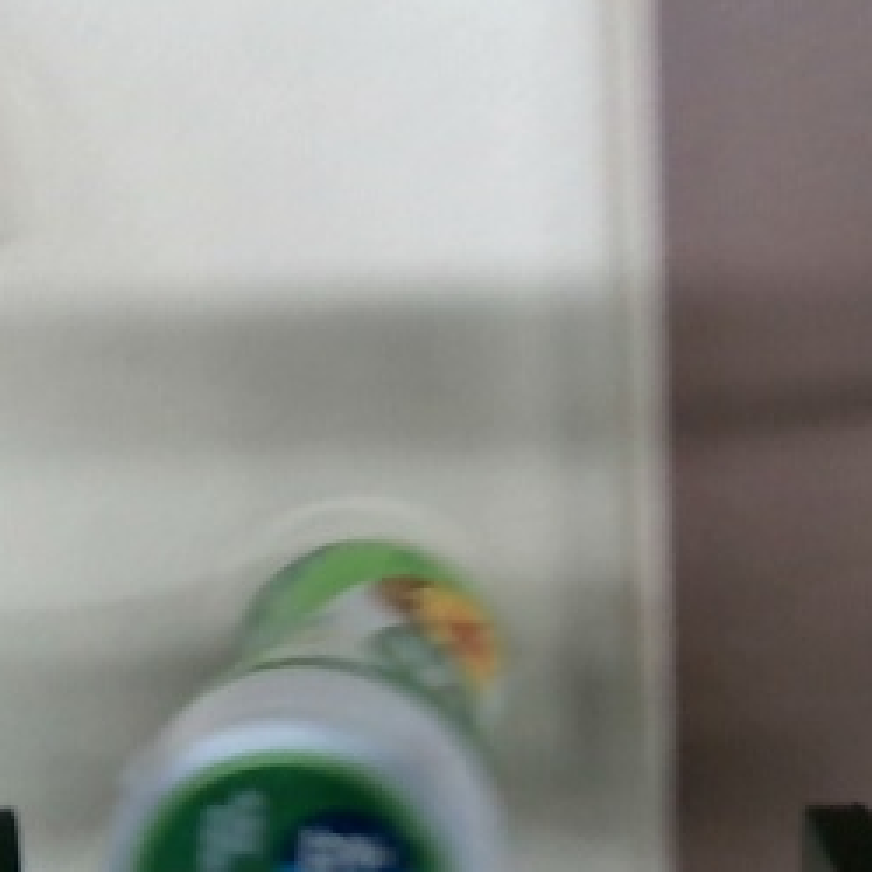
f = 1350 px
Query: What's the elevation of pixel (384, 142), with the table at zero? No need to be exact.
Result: 0 cm
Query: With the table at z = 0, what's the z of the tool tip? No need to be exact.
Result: 11 cm
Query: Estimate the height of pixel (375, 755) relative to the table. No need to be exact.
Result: 8 cm
